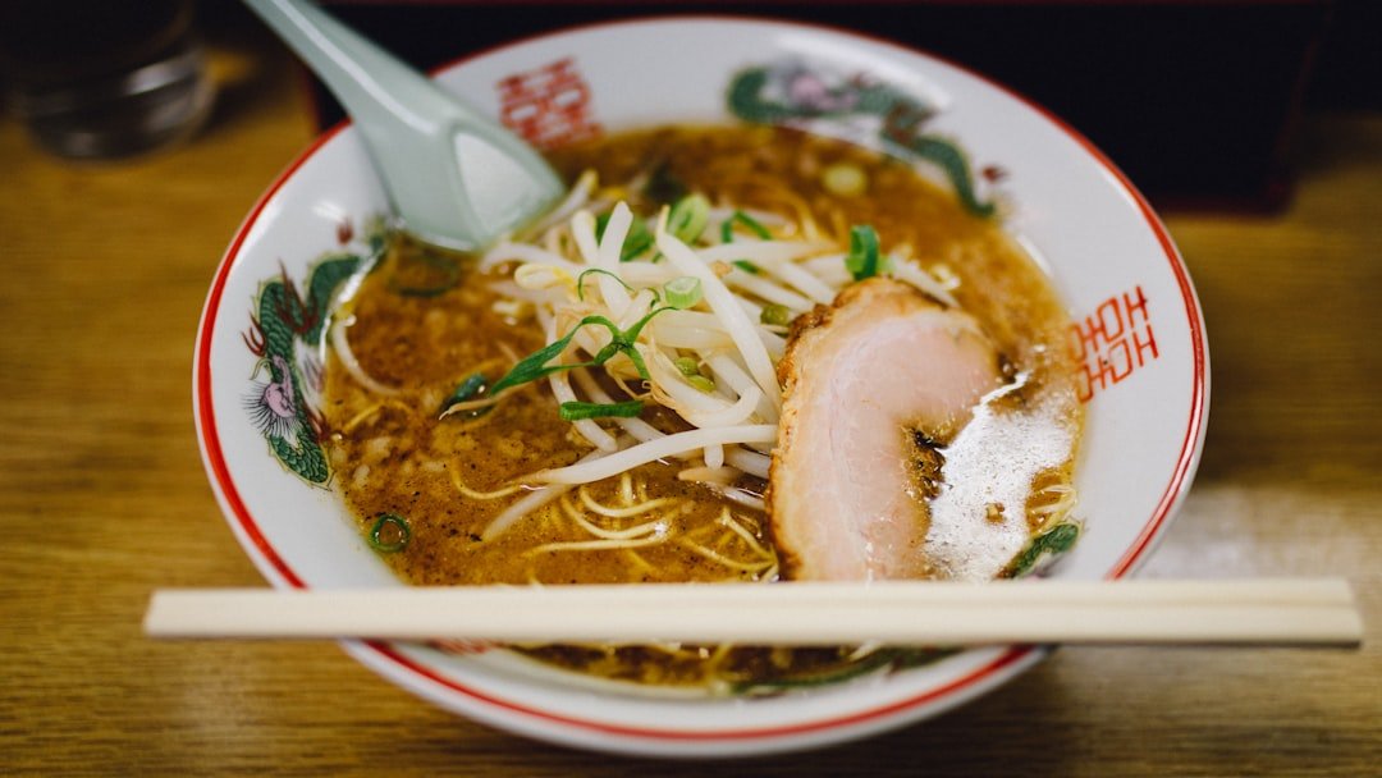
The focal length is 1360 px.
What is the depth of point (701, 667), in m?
0.256
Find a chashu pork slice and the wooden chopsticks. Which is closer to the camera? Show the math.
Chashu pork slice: at (869, 430), depth ≈ 28.5 cm
Wooden chopsticks: at (774, 612), depth ≈ 23.4 cm
Depths: 23.4 < 28.5
Closer to the camera: wooden chopsticks
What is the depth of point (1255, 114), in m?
0.370
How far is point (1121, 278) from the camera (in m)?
0.308
